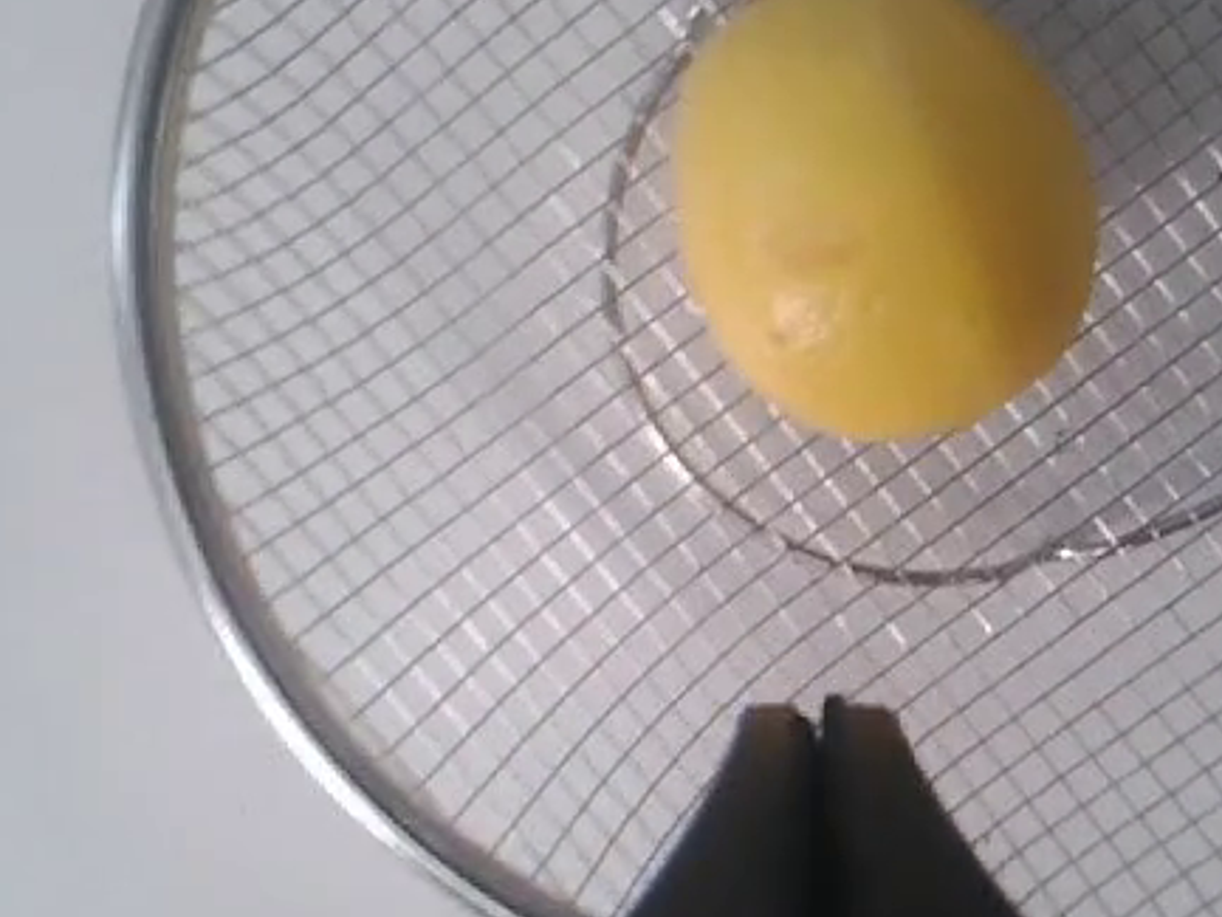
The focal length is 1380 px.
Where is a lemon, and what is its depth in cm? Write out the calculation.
Location: (887, 198)
Endpoints: (679, 232), (1090, 173)
Span in pixels = sqrt((1090 - 679)^2 + (232 - 173)^2) = 415 px
Physical span: about 5.3 cm
Distance = focal length * physical span / span in pixels = 1380 * 5.3 / 415 = 17.6 cm
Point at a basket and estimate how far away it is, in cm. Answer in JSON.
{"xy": [139, 362], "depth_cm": 16.2}
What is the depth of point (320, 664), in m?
0.240
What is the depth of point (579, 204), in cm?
22.2
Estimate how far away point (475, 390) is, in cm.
23.3
